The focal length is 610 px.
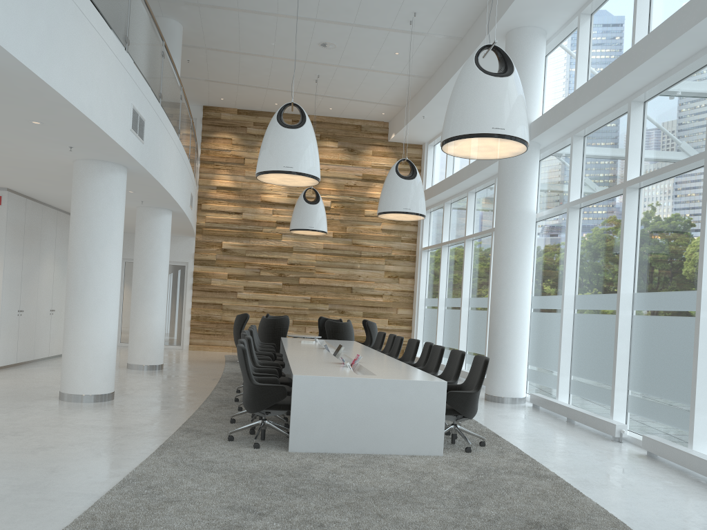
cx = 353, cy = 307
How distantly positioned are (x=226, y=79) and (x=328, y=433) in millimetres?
11394

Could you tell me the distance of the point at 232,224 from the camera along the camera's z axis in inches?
662

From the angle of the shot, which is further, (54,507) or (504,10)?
(504,10)

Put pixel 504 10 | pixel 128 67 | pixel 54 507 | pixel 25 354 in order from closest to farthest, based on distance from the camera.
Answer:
pixel 54 507 < pixel 128 67 < pixel 504 10 < pixel 25 354

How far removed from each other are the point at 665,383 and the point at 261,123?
43.1 ft

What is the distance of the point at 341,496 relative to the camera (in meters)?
4.50

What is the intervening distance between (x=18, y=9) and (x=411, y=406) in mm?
4603

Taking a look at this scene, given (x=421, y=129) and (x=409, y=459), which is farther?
(x=421, y=129)

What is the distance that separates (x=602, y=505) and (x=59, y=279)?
11625mm

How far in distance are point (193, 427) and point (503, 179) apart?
643 cm

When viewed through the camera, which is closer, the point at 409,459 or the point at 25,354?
the point at 409,459

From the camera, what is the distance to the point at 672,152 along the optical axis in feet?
23.2

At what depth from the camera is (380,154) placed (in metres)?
17.2

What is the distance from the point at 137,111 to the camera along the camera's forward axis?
24.8ft

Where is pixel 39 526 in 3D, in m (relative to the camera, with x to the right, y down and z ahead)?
(-1.86, 1.30, 3.63)

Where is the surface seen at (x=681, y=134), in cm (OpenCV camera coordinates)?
(369, -195, 690)

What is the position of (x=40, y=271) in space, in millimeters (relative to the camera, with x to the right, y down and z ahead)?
(-6056, -694, 11843)

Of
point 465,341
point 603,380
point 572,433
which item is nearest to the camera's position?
point 572,433

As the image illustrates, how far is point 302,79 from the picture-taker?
14388 mm

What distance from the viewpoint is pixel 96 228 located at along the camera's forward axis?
781 centimetres

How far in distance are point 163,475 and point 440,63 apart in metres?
11.0

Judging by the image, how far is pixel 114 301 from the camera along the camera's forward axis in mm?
8026

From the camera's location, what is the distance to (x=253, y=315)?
16917mm
